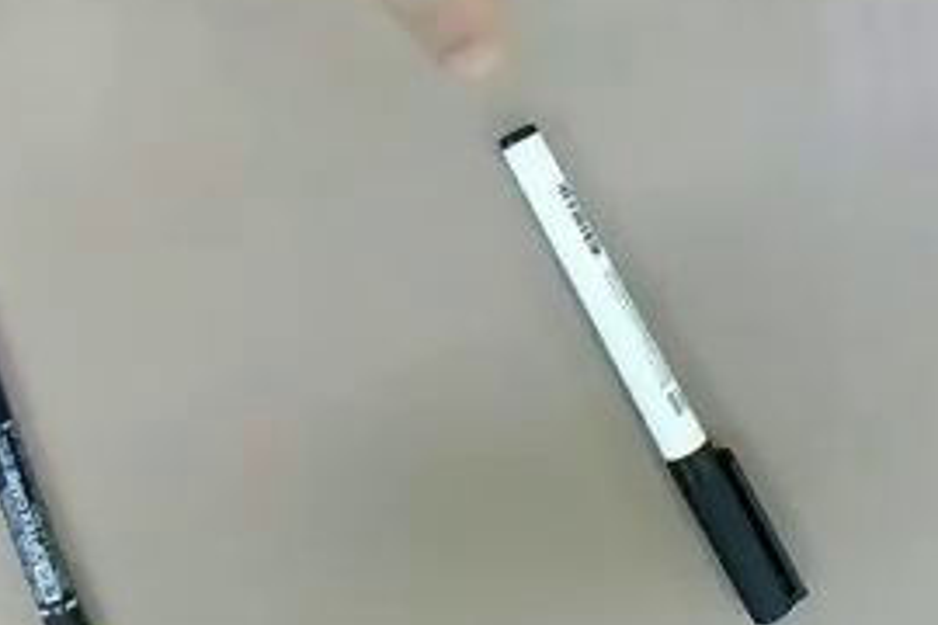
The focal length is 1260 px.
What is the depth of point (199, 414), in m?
0.312
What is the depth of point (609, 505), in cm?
31.5
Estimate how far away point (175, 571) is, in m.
0.321
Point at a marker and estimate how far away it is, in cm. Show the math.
Pixel: (703, 467)
Edge pixels: (517, 134), (784, 613)
Size in pixels = sqrt((784 - 517)^2 + (613 - 134)^2) = 548 px
Physical size: about 13.6 cm
Depth = focal length * physical size / size in pixels = 1260 * 13.6 / 548 = 31.3 cm
